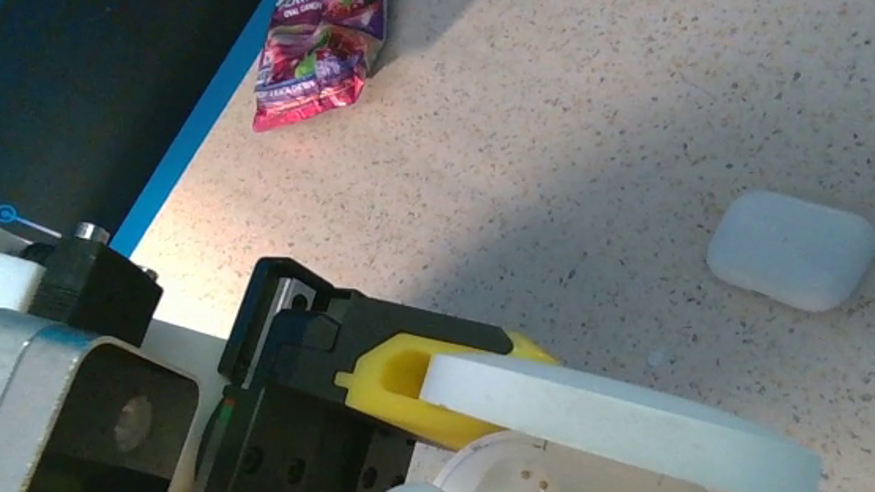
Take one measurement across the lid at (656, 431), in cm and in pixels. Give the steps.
True span ≈ 5.4 cm
Opposite edges: (430, 366), (819, 479)
Apparent span = sqrt((819 - 430)^2 + (479 - 366)^2) = 405 px
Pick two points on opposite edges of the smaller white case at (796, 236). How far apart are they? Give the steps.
True span ≈ 4.4 cm
Opposite edges: (776, 299), (808, 201)
Apparent span = sqrt((808 - 776)^2 + (299 - 201)^2) = 103 px
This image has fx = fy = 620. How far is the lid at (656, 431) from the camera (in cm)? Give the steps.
Depth = focal length * true span / apparent span = 620 * 5.4 / 405 = 8.3 cm
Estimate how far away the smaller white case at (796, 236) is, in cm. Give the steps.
Depth = focal length * true span / apparent span = 620 * 4.4 / 103 = 26.5 cm
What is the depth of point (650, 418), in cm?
7.6
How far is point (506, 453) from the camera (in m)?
0.118
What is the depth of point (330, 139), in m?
0.474
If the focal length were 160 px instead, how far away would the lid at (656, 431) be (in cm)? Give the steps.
Depth = focal length * true span / apparent span = 160 * 5.4 / 405 = 2.1 cm
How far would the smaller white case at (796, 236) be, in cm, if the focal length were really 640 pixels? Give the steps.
Depth = focal length * true span / apparent span = 640 * 4.4 / 103 = 27.3 cm
